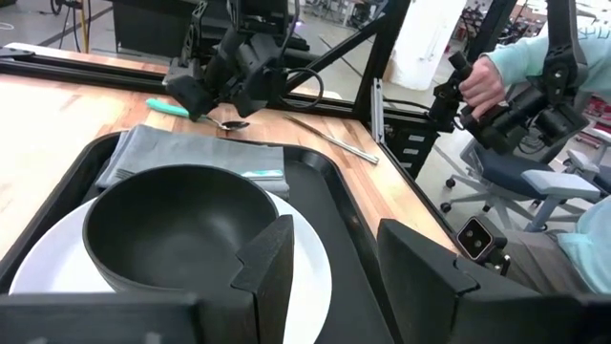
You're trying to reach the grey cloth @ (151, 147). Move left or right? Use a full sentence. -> To reach the grey cloth @ (151, 147), the hand has to go left.
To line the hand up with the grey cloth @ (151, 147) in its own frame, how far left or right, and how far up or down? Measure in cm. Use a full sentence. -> It's 24.3 cm to the left and 6.1 cm down in the gripper's frame.
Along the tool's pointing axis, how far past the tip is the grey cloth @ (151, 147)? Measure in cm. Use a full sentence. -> The forward offset of the grey cloth @ (151, 147) from the gripper's fingertips along the approach axis is 34.3 cm.
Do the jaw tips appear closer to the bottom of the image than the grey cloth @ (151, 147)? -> Yes.
